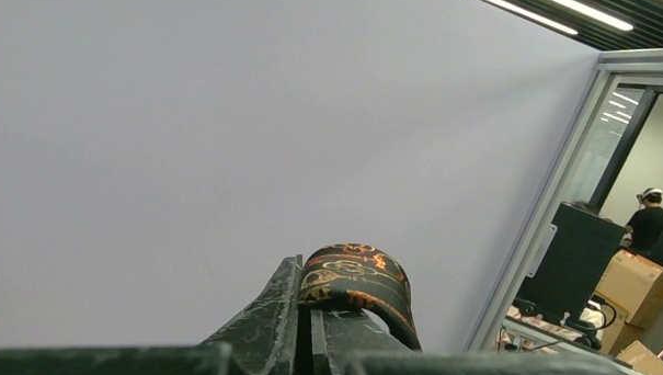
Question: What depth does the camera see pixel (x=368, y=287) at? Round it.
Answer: It's 11 centimeters away.

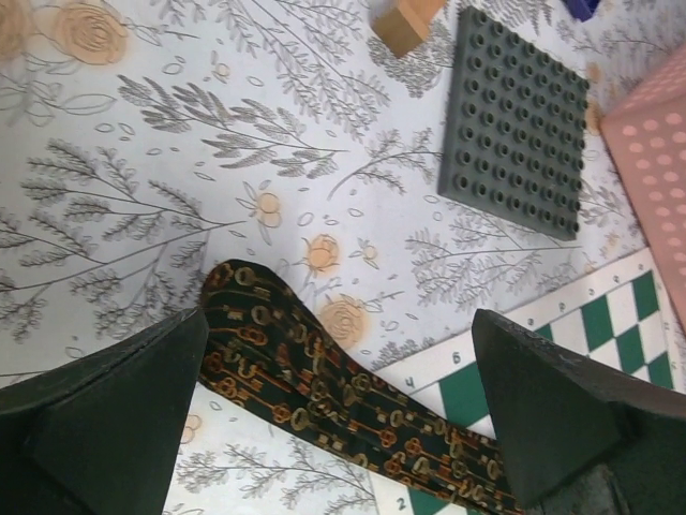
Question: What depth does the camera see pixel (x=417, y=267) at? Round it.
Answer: It's 27 centimeters away.

